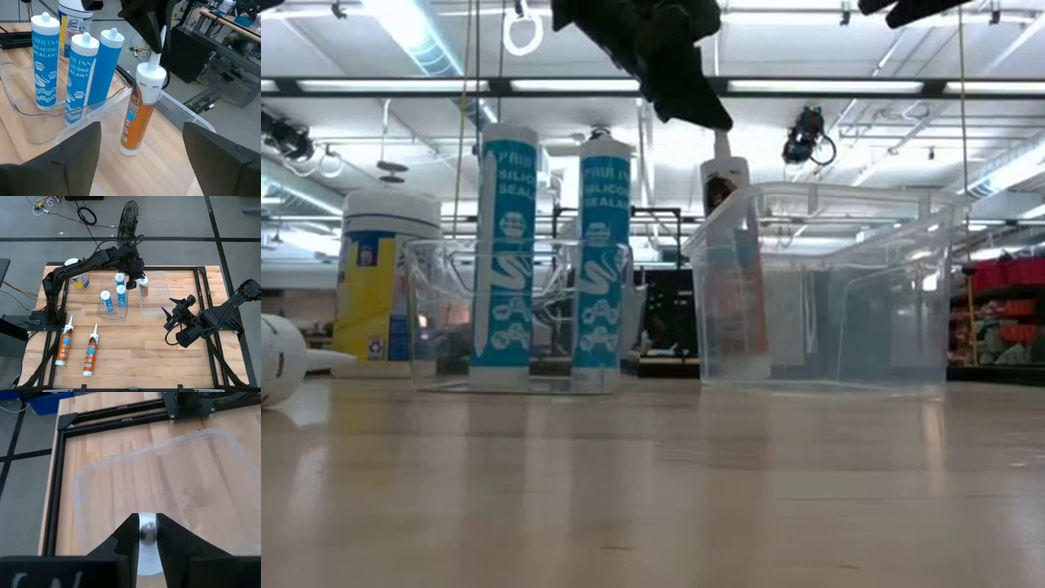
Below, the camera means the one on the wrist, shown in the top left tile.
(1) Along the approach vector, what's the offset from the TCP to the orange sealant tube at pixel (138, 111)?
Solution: About 0.189 meters
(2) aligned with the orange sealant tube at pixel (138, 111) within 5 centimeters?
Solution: No
